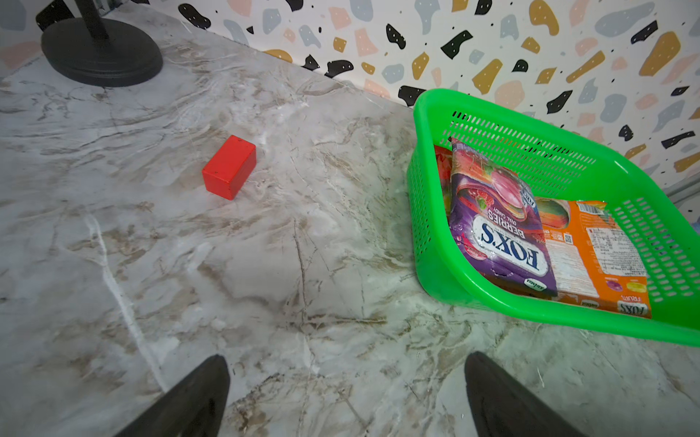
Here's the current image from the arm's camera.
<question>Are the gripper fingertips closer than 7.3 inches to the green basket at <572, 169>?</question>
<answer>no</answer>
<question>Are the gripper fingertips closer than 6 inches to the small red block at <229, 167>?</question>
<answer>no</answer>
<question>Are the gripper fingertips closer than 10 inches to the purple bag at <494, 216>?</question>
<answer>yes</answer>
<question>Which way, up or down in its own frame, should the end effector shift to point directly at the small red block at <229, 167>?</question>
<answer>up</answer>
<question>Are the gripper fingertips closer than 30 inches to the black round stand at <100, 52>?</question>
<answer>yes</answer>
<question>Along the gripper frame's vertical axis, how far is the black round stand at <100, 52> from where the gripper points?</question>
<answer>5.1 inches up</answer>
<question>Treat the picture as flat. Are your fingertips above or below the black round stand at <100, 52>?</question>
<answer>below</answer>
